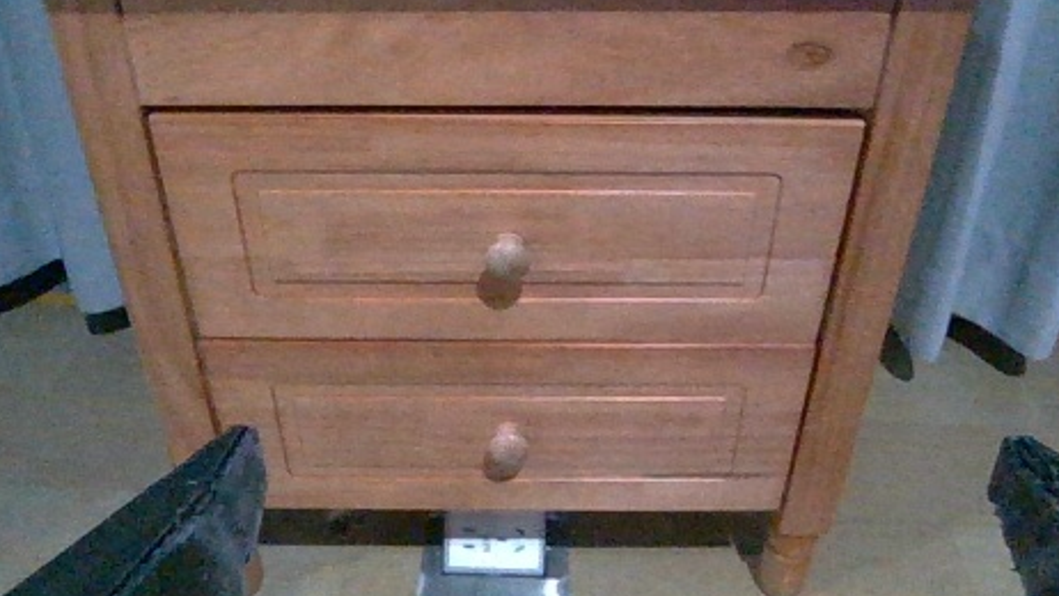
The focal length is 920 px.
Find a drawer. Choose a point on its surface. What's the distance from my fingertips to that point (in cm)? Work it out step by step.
Where the fingertips would meet: pixel (622, 467), depth ≈ 10.2 cm
Drawer: pixel (500, 228), depth ≈ 49.0 cm
Ahead = object depth − fingertip depth = 49.0 − 10.2 = 38.8 cm
Right of the fingertips ≈ -3.1 cm
Down from the fingertips ≈ -4.6 cm
Total distance = √(ahead² + right² + down²) = √(38.8² + (-3.1)² + (-4.6)²) = 39.2 cm
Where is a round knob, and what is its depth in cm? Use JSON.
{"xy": [505, 457], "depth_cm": 57.6}
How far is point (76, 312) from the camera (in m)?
0.99
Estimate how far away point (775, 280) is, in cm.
51.0
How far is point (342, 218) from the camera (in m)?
0.49
